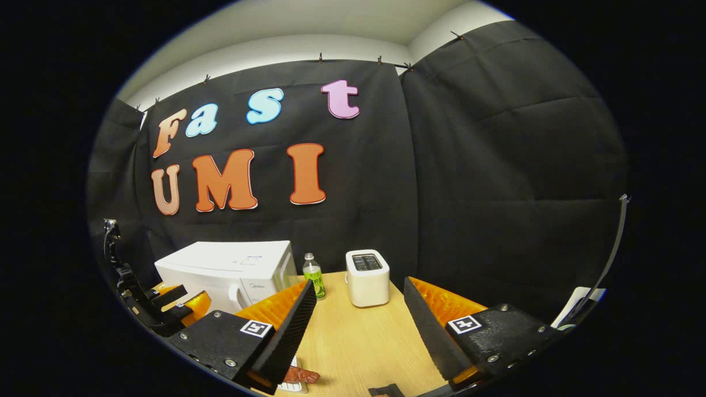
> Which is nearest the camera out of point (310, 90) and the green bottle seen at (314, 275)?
green bottle seen at (314, 275)
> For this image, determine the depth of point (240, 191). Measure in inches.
30.6
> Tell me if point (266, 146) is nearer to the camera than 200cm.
Yes.
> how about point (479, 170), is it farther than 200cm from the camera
No.
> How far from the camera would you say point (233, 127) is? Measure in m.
0.749
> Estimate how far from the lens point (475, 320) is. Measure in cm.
5.8
